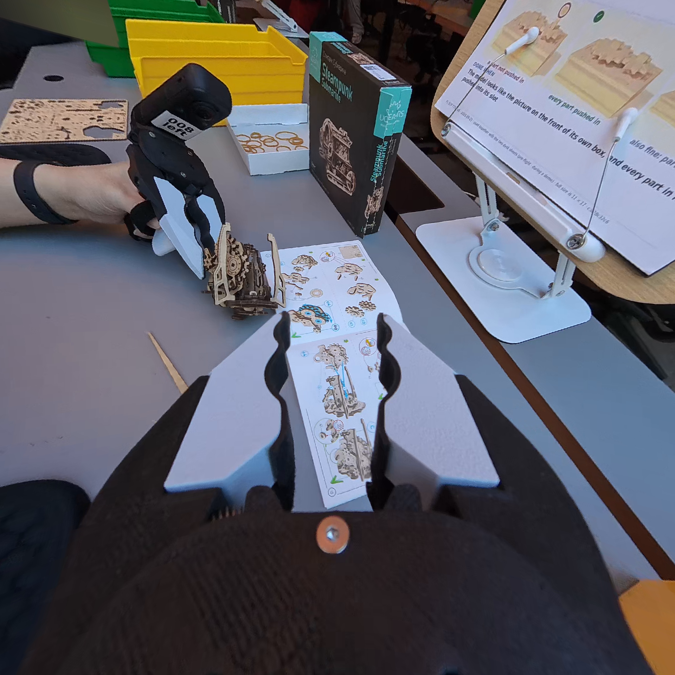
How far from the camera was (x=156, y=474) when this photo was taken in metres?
0.064

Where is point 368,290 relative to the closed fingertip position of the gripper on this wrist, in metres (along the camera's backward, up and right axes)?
(-0.198, 0.045, 0.040)

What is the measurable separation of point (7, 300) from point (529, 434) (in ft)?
1.796

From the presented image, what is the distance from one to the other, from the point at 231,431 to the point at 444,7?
2.698m

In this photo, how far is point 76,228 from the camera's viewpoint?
0.363 metres

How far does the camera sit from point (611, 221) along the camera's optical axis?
0.691 feet

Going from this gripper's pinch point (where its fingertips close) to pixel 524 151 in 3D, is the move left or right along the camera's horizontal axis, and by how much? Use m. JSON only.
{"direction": "right", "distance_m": 0.172}

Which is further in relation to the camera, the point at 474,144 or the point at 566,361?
the point at 566,361

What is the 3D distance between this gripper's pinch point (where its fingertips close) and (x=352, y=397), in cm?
14.5

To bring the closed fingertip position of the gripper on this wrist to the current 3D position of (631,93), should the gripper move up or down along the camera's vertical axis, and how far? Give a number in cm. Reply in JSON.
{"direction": "up", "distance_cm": 16.2}

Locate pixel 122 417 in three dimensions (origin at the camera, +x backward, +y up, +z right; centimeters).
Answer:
(-24.5, -7.0, -18.6)

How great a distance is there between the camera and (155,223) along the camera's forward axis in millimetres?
285

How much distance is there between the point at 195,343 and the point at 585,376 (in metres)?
0.430

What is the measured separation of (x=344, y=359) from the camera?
298 millimetres

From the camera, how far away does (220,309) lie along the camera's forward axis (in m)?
0.318

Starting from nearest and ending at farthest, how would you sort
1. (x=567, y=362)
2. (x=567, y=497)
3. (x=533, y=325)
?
(x=567, y=497), (x=567, y=362), (x=533, y=325)

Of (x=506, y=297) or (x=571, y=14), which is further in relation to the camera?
(x=506, y=297)

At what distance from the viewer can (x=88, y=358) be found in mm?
271

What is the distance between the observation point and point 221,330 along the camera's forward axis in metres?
0.303

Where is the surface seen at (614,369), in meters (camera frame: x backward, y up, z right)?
(-0.330, -0.037, 0.323)

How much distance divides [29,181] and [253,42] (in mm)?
598

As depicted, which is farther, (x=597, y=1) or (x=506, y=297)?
(x=506, y=297)

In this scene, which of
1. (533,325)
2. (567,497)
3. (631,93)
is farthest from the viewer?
(533,325)

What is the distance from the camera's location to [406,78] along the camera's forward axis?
9.360 feet

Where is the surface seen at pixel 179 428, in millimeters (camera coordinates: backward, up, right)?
(-75, -24, -42)

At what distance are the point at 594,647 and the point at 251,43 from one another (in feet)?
3.032

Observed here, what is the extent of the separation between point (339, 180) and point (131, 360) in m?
0.347
